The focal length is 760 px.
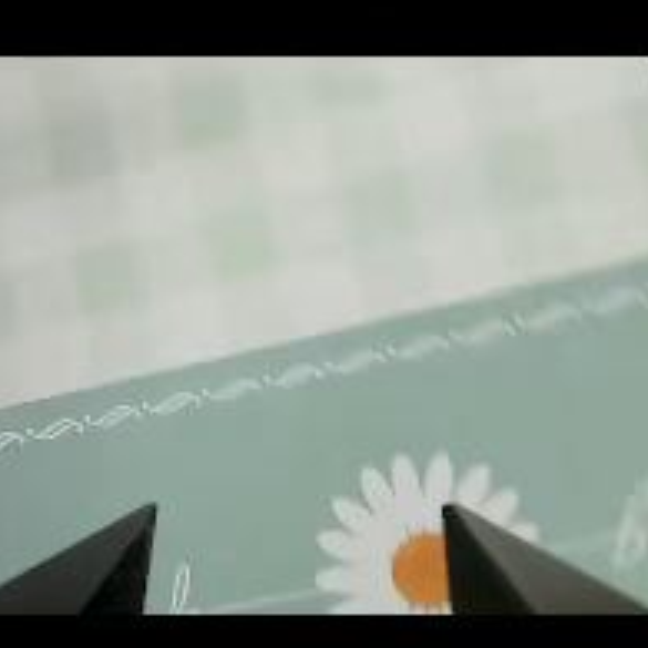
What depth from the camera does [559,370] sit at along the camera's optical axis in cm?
40.8

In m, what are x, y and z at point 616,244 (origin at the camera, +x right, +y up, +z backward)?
(0.155, 0.042, -0.416)

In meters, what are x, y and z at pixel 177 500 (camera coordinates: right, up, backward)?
(-0.082, -0.099, -0.419)

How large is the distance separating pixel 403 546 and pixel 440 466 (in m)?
0.047

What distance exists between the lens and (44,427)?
0.434 metres

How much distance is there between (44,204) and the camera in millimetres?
459

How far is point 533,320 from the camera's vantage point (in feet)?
1.357

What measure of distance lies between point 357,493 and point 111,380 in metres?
0.155

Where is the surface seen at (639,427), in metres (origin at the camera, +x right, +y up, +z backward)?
(0.163, -0.054, -0.399)

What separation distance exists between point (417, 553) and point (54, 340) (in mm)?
240

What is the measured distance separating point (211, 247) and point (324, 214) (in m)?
0.068

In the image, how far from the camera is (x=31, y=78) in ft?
1.550

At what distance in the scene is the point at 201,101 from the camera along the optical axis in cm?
45.8

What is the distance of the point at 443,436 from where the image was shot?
409 mm

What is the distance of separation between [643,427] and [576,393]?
37 mm

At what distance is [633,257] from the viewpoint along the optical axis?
1.357ft

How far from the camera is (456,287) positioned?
1.382 feet

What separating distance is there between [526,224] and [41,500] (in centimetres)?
31.3
